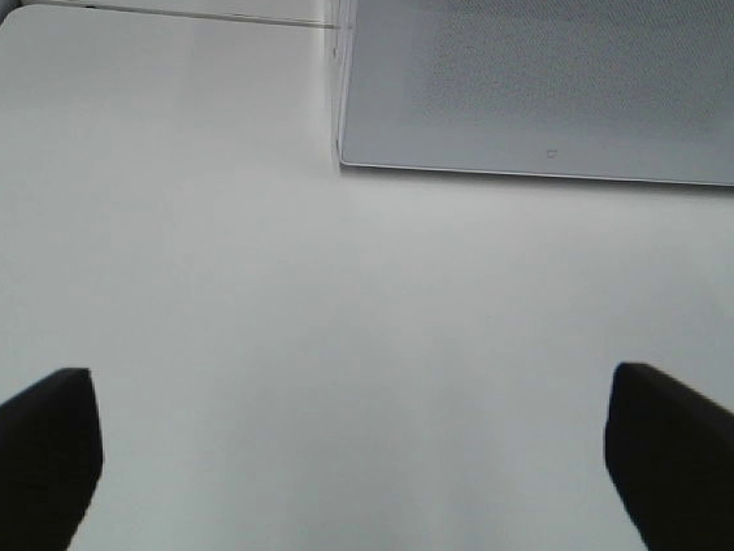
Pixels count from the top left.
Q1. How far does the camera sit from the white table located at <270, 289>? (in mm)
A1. 443 millimetres

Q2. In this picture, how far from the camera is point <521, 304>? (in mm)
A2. 455 millimetres

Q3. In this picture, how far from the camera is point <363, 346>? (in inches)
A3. 16.5 inches

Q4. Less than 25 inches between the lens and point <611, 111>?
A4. Yep

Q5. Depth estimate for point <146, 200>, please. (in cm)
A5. 48.5 centimetres

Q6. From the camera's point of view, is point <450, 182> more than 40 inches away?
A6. Nope

